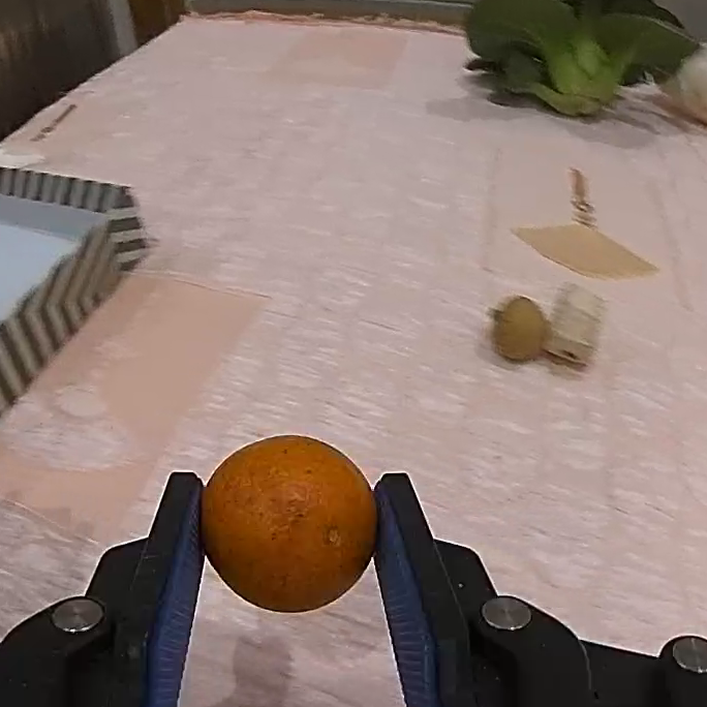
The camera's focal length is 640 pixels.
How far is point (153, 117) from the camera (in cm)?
45.9
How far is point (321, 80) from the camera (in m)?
0.476
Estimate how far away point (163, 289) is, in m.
0.301
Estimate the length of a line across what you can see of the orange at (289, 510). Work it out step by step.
Real span ≈ 3.3 cm
Edge pixels: (289, 435), (289, 613)
Span in pixels = 613 − 435 = 178 px
